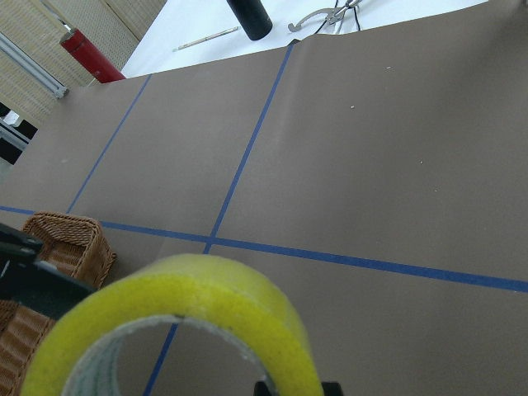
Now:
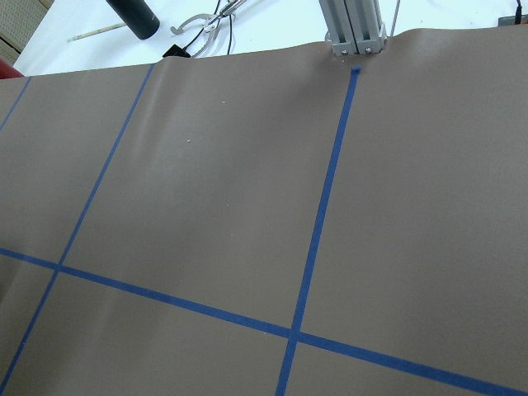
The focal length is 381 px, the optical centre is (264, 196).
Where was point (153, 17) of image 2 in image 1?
[267, 18]
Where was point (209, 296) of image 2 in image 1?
[419, 257]
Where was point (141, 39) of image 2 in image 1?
[254, 40]
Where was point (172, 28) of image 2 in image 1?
[289, 25]
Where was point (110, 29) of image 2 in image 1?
[218, 35]
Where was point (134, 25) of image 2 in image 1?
[248, 25]
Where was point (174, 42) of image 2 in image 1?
[293, 37]
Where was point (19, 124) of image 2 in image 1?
[143, 115]
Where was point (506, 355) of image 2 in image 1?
out of view
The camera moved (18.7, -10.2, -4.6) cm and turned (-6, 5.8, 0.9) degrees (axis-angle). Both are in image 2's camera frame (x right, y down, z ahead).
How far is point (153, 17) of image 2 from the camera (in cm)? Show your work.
Match in image 1: (267, 18)
Lens distortion: small
Corrected for the turn = (267, 18) rotated by (6, -5.8, -0.9) degrees = (224, -34)
Disparity in x = 224 − 153 = 71 px
Pixels from centre = 224 − 264 = -40 px
Depth = (focal length × move right − pixels from centre × move ahead) / disparity = (381 × 18.7 − (-40) × (-4.6)) / 71 = (7124.7 − 184) / 71 = 6940.7 / 71 = 97.8 cm
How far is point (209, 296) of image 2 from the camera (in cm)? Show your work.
Match in image 1: (419, 257)
Lens distortion: small
Corrected for the turn = (419, 257) rotated by (6, -5.8, -0.9) degrees = (375, 213)
Disparity in x = 375 − 209 = 166 px
Pixels from centre = 375 − 264 = 111 px
Depth = (focal length × move right − pixels from centre × move ahead) / disparity = (381 × 18.7 − 111 × (-4.6)) / 166 = (7124.7 − (-510.6)) / 166 = 7635.3 / 166 = 46.0 cm
